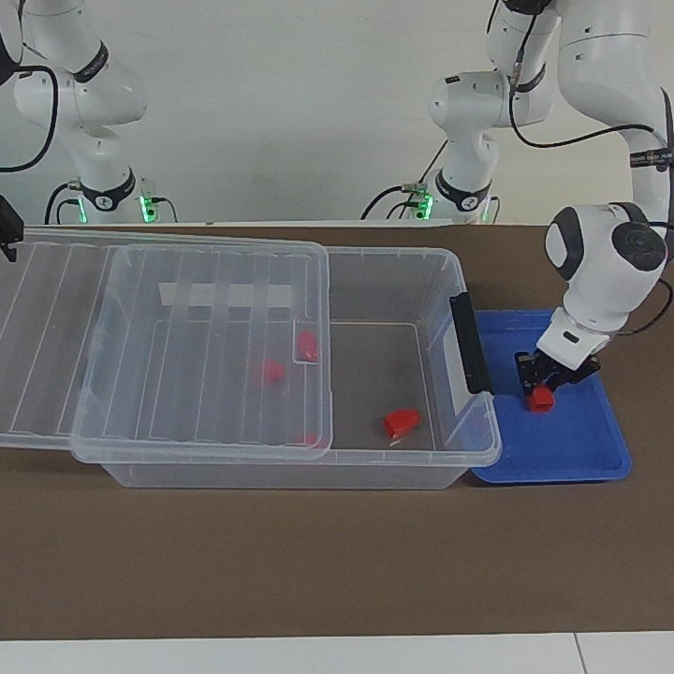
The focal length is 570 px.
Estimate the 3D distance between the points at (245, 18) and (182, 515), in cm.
126.3
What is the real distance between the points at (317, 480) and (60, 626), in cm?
41.7
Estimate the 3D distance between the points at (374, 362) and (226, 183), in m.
1.11
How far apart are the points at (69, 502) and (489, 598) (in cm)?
63.8
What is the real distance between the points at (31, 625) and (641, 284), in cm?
92.0
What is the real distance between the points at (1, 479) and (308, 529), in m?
0.49
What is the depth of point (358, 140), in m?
1.82
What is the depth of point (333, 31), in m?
1.53
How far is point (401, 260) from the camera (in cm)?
120.1
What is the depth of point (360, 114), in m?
1.74
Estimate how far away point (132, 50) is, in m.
1.55
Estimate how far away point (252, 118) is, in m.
1.73
